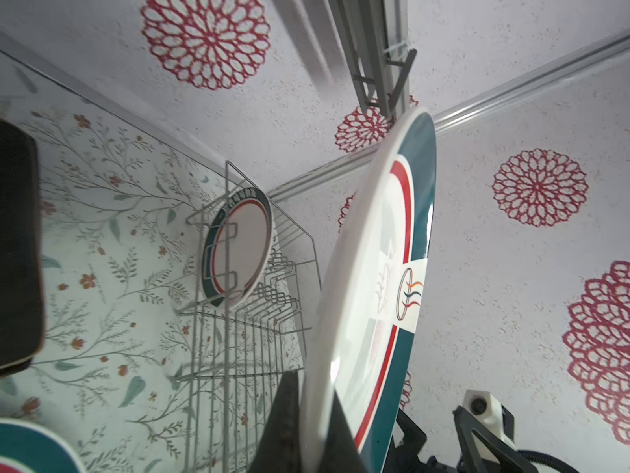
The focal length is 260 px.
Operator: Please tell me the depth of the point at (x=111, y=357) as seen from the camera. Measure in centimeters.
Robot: 28.3 centimeters
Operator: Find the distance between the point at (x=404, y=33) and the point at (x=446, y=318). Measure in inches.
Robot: 21.9 inches
